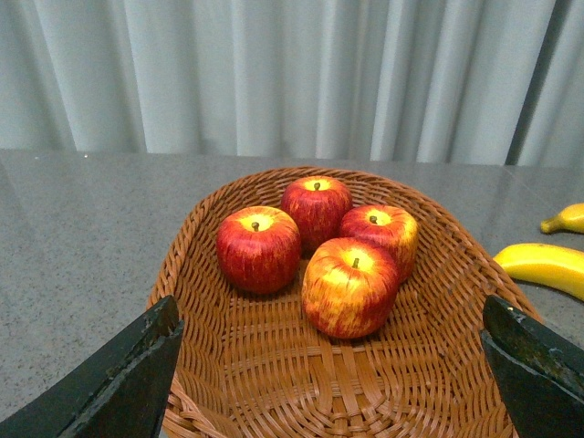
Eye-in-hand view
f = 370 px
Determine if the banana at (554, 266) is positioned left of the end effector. No.
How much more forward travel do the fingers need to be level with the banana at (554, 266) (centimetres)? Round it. 19
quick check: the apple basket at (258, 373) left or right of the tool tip left
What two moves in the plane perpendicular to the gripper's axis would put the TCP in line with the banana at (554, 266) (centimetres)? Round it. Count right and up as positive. [23, -13]
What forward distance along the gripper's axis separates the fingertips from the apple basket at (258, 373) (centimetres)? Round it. 8
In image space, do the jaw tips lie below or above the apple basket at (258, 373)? Above.
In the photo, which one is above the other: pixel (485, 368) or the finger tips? The finger tips.
